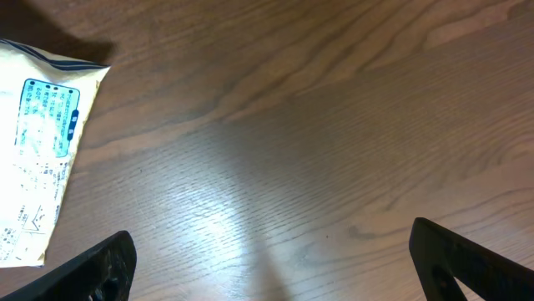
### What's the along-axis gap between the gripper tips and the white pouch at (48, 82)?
12.5 cm

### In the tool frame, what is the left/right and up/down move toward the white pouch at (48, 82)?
left: 15.8 cm and up: 3.4 cm

